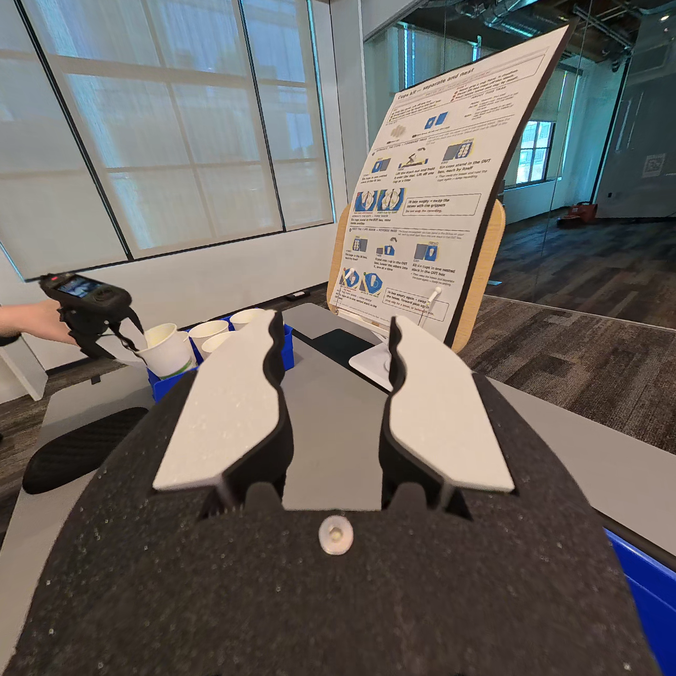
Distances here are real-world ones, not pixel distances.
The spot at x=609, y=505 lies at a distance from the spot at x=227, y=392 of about 47 cm.
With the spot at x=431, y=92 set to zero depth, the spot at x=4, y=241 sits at 158 cm.
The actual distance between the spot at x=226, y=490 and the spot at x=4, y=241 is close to 321 cm.
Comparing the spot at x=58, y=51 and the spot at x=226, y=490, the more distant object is the spot at x=58, y=51.
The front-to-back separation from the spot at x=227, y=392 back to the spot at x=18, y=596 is 24 cm.
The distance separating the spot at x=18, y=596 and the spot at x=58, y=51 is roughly 323 cm.
